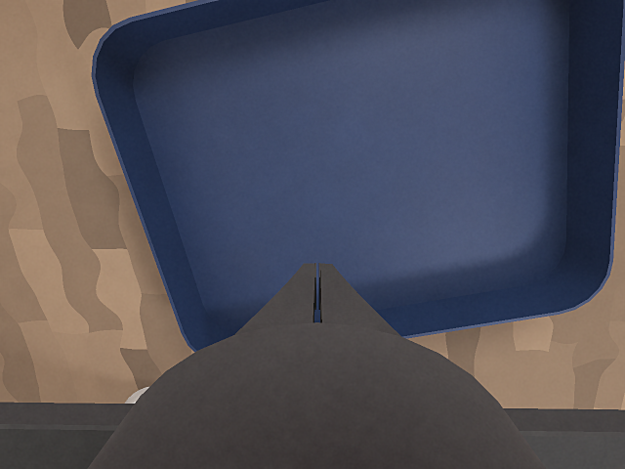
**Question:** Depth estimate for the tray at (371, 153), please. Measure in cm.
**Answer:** 24.3 centimetres

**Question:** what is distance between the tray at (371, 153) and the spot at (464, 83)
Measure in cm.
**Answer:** 7.5 centimetres

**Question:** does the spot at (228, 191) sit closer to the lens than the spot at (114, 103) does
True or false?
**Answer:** False

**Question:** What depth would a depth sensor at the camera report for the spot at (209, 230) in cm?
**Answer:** 26.2 centimetres

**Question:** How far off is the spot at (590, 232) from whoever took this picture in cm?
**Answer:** 23.2 centimetres

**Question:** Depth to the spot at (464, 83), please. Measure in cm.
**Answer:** 22.8 centimetres

